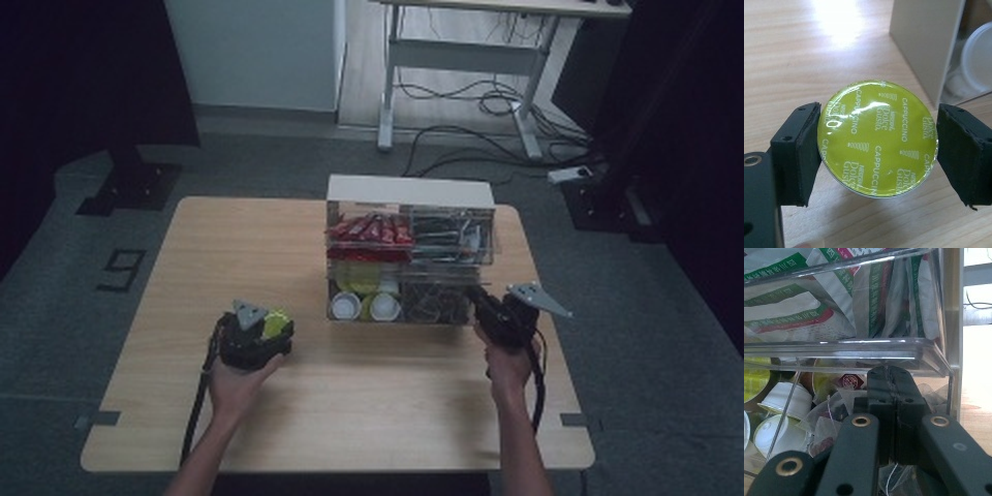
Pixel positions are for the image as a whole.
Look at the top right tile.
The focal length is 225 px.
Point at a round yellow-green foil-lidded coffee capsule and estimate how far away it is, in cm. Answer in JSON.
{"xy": [877, 138], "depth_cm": 8.6}
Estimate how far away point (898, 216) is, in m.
0.15
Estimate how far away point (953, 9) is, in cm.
15.6
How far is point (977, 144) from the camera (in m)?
0.07
